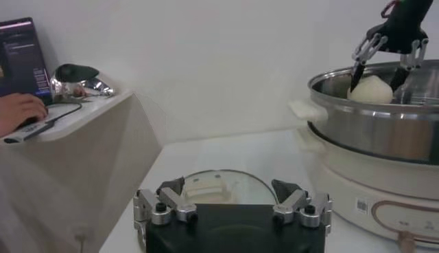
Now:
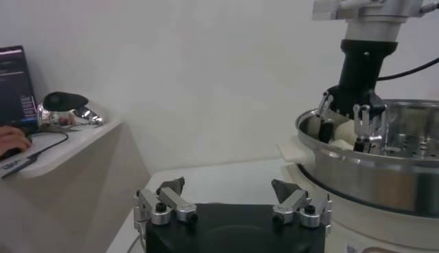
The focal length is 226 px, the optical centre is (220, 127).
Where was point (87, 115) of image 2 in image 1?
[98, 87]
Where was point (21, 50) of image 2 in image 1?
[31, 22]
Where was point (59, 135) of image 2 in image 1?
[73, 105]
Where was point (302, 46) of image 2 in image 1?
[314, 11]
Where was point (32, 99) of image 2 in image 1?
[44, 72]
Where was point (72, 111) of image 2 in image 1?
[83, 82]
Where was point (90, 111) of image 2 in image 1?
[101, 82]
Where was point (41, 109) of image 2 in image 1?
[54, 82]
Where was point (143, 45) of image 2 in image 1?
[151, 14]
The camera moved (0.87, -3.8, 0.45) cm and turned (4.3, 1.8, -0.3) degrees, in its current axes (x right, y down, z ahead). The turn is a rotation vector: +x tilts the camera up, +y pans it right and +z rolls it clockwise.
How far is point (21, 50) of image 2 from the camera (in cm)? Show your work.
In image 1: (31, 22)
Lens distortion: small
Corrected for the turn = (31, 22) rotated by (-4.3, -1.8, 0.3) degrees = (25, 38)
Disparity in y = 38 - 50 = -12 px
Pixels from centre = 38 - 127 = -89 px
Depth = (focal length * move down - pixels from centre * move ahead) / disparity = (226 * (-3.8) - (-89) * 0.45) / (-12) = (-858.8 - (-40.05)) / (-12) = -818.75 / (-12) = 68.2 cm
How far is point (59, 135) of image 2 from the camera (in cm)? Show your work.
In image 1: (73, 105)
Lens distortion: small
Corrected for the turn = (73, 105) rotated by (-4.3, -1.8, 0.3) degrees = (63, 121)
Disparity in y = 121 - 135 = -14 px
Pixels from centre = 121 - 127 = -6 px
Depth = (focal length * move down - pixels from centre * move ahead) / disparity = (226 * (-3.8) - (-6) * 0.45) / (-14) = (-858.8 - (-2.7)) / (-14) = -856.1 / (-14) = 61.1 cm
